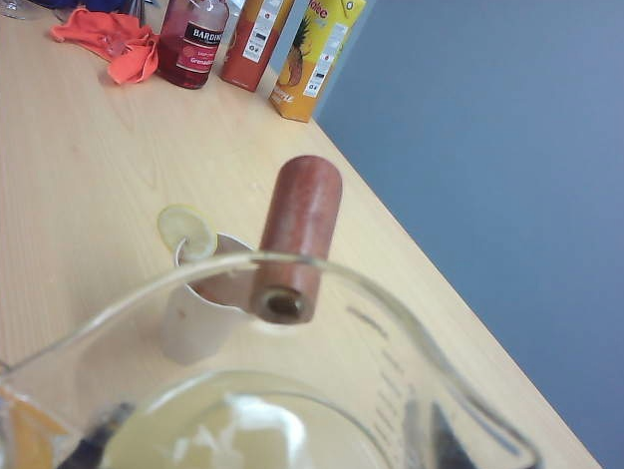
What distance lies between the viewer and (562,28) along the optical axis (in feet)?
4.82

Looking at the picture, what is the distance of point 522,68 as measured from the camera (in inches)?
62.03

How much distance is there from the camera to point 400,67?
2.06 meters

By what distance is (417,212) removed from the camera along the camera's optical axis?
1.95 meters

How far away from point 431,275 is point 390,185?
1.49 m

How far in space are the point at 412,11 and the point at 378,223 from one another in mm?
1679

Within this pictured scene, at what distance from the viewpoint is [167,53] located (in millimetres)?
713

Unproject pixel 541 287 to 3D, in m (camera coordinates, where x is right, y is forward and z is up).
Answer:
(0.760, 1.498, -0.176)

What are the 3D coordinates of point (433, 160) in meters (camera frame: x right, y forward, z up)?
(0.506, 1.886, 0.310)

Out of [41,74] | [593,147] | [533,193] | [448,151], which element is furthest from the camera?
[448,151]

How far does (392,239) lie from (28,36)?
0.60 metres

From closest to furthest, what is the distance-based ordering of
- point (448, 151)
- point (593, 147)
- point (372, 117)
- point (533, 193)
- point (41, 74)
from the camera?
point (41, 74) < point (593, 147) < point (533, 193) < point (448, 151) < point (372, 117)

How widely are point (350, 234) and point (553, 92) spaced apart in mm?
1216

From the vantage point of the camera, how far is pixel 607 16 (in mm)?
1360

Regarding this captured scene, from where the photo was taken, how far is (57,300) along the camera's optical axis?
0.36 metres

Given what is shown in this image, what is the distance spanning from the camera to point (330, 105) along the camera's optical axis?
2.49 metres

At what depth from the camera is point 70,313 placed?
0.36 m

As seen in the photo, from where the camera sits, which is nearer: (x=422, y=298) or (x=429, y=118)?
(x=422, y=298)

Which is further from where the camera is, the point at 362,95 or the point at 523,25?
the point at 362,95

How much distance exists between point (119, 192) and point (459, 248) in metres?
1.50

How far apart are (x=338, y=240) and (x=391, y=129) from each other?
1.60 m

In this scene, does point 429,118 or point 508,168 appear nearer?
point 508,168

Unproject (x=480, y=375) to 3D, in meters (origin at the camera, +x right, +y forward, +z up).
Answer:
(0.197, 0.530, -0.165)
